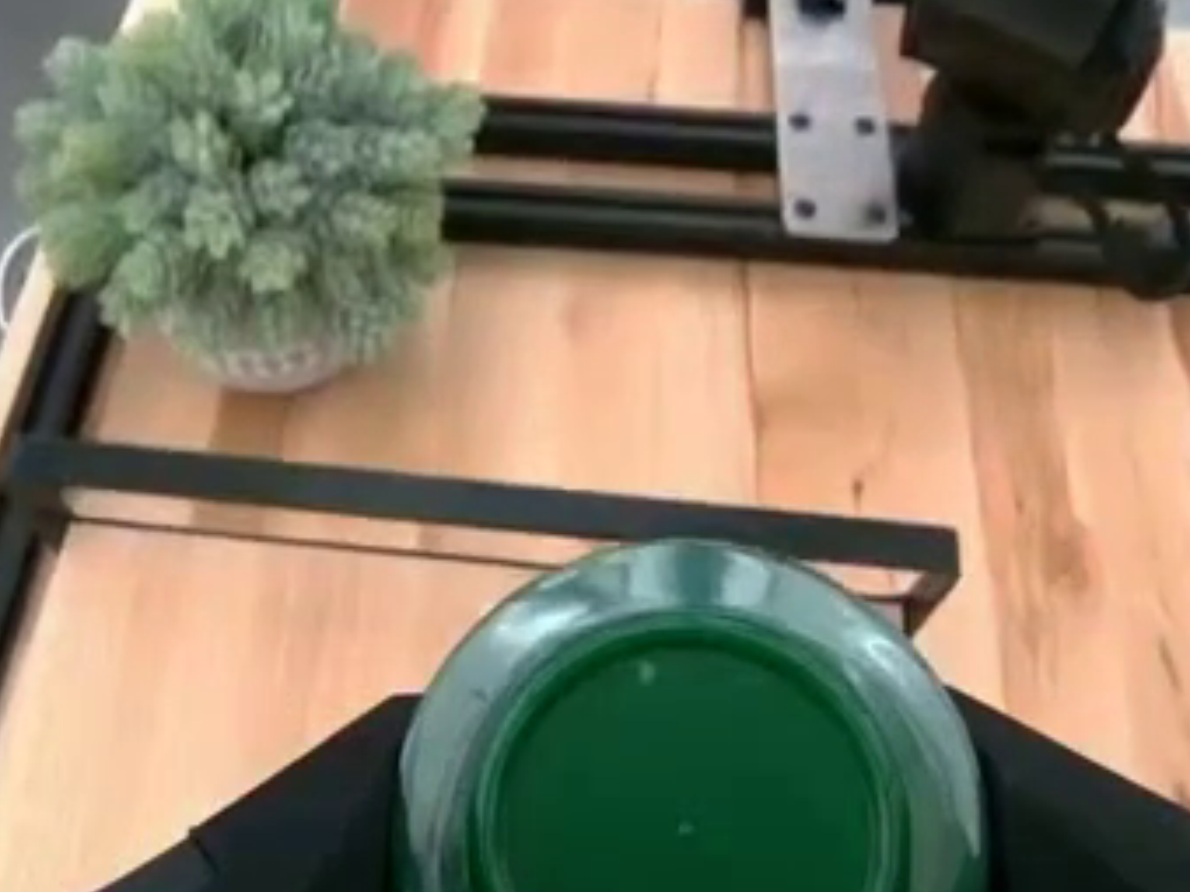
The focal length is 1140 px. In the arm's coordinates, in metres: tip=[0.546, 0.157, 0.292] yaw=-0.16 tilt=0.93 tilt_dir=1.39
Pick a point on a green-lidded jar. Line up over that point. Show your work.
Green-lidded jar: pixel (691, 848)
Where the gripper would land: (676, 739)
Error right in the image: about -0.002 m
Error up in the image: about -0.019 m
Image right, in the arm's axes = (cos(yaw), sin(yaw)) = (cos(-0.16), sin(-0.16)) = (0.987, -0.159)
Image up, in the arm's axes = (-sin(yaw), cos(yaw)) = (0.159, 0.987)
Move = error right * image right + error up * image up = -0.002 * (0.987, -0.159) + (-0.019) * (0.159, 0.987) = (-0.005, -0.018) m
Target = tip + move = (0.546, 0.157) + (-0.005, -0.018) = (0.541, 0.139) m
Length of the move = sqrt((-0.005)^2 + (-0.018)^2) = 0.019 m
Lined up before moving (within 0.02 m)? 0.019 < 0.02, so yes
